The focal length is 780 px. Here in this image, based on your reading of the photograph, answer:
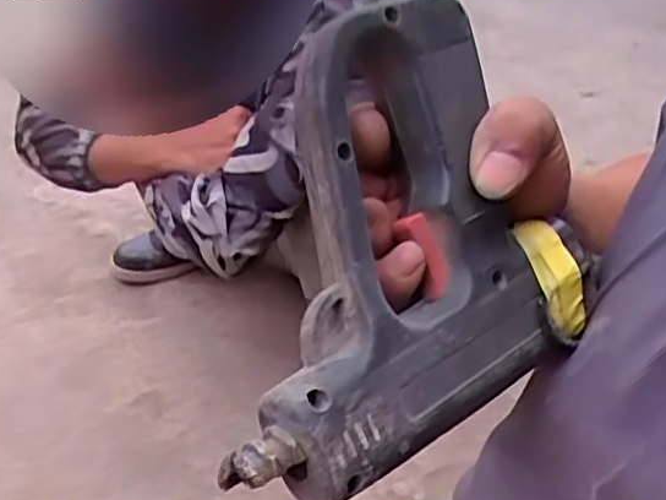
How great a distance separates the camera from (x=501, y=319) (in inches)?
12.35

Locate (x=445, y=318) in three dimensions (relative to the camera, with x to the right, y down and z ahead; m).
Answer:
(0.043, 0.026, 0.300)

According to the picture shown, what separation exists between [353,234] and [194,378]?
36.08 inches

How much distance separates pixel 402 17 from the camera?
0.998ft

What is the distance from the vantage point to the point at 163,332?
120.9cm

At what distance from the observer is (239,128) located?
803 millimetres

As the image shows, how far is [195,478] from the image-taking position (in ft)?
3.346

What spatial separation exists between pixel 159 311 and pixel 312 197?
99.7 cm

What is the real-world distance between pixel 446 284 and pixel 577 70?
1.529 meters

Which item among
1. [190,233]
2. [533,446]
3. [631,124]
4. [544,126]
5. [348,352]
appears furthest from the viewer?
[631,124]

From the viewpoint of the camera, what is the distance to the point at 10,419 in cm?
109.4

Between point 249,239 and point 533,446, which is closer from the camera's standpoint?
point 533,446

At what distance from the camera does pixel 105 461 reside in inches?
41.60

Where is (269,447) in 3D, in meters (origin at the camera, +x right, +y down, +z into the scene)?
(-0.021, 0.066, 0.261)

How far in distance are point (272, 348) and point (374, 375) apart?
37.50 inches

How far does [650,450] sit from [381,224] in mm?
131

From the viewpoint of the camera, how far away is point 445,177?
0.310m

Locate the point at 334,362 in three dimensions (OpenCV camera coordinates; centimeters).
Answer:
(0.1, 4.0, 27.8)

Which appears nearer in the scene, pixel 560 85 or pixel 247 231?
pixel 247 231

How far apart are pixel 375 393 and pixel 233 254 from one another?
0.532 m

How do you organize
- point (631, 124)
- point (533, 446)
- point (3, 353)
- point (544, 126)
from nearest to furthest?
1. point (544, 126)
2. point (533, 446)
3. point (3, 353)
4. point (631, 124)

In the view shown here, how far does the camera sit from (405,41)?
30.8 centimetres

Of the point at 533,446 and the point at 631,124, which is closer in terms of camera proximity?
the point at 533,446
